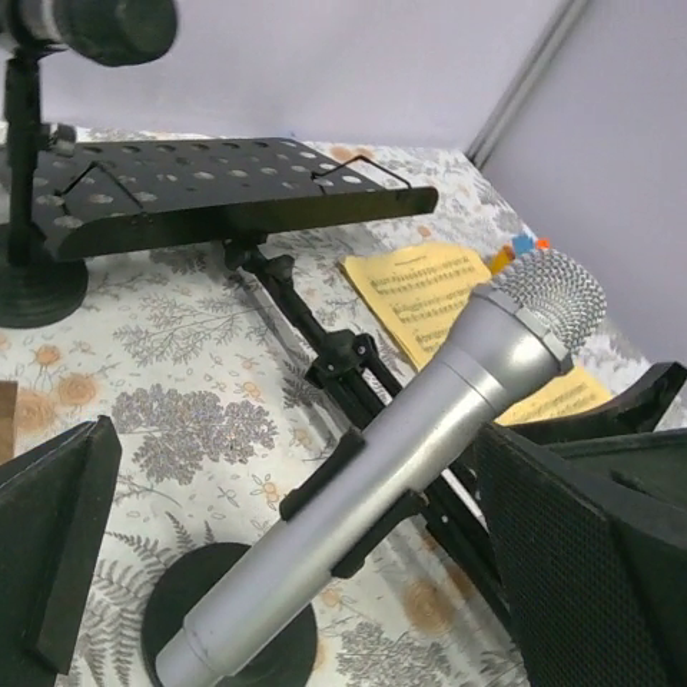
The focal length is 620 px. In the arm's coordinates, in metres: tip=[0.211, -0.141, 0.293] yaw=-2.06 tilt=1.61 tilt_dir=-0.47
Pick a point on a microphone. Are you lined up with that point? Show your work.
Microphone: pixel (531, 315)
Where the gripper would land if it went straight down: (174, 623)
Gap right in the picture ~ 0.094 m
Gap up in the picture ~ 0.076 m
Picture right, in the arm's axes = (cos(yaw), sin(yaw)) = (cos(-2.06), sin(-2.06)) = (-0.470, -0.883)
Picture up, in the arm's axes = (-sin(yaw), cos(yaw)) = (0.883, -0.470)
Move = gap right * picture right + gap up * picture up = 0.094 * (-0.470, -0.883) + 0.076 * (0.883, -0.470) = (0.023, -0.119) m
New position = tip + move = (0.211, -0.141) + (0.023, -0.119) = (0.234, -0.260) m
Distance to move = sqrt(0.023**2 + (-0.119)**2) = 0.121 m
Lined up (within 0.02 m)? 0.121 >= 0.02, so no
